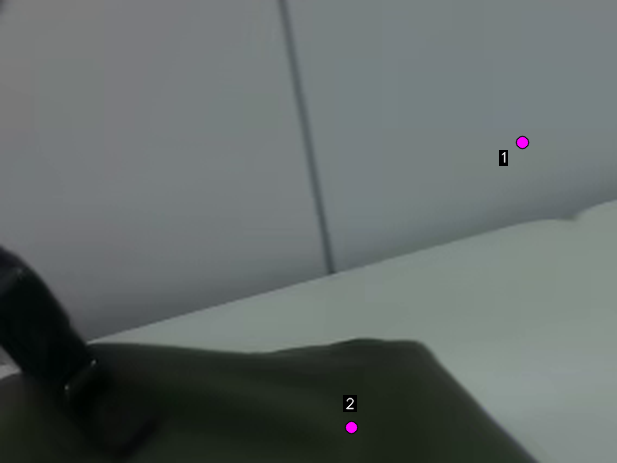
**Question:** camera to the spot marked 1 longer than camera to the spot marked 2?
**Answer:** Yes

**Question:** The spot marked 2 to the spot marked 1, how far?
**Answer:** 36.8cm

